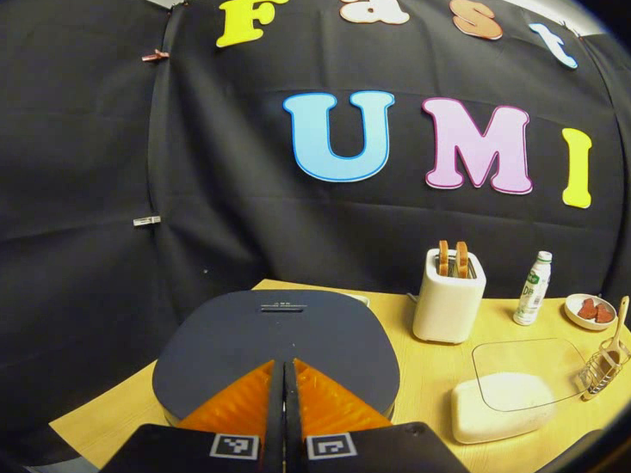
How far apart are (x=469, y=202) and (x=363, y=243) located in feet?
1.186

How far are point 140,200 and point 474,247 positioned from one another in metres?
1.117

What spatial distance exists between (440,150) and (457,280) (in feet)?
1.489

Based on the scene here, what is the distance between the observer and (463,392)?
0.310 m

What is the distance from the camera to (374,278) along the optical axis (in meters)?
0.854

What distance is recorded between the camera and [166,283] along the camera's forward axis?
94.0cm

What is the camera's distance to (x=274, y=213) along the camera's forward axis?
2.759 feet

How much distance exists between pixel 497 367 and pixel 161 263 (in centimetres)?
109.1

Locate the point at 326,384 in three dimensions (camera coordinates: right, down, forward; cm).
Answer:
(0.8, 8.2, 11.6)

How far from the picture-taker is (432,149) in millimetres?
718

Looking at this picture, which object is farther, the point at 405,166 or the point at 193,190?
the point at 193,190

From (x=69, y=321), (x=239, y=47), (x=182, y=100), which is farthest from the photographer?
(x=182, y=100)

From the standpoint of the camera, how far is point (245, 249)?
35.95 inches

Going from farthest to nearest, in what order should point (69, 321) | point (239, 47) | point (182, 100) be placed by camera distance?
point (182, 100), point (239, 47), point (69, 321)

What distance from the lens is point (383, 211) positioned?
31.23 inches

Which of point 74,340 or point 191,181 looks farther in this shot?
point 191,181

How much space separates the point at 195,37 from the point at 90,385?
1493mm

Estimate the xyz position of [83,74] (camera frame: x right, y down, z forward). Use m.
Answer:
(-0.686, -0.580, 0.465)

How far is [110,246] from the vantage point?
0.697m

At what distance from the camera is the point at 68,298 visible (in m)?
0.533

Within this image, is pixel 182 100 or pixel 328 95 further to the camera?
pixel 182 100

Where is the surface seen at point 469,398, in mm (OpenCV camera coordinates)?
(239, 269, 293)

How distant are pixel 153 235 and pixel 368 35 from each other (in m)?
1.085
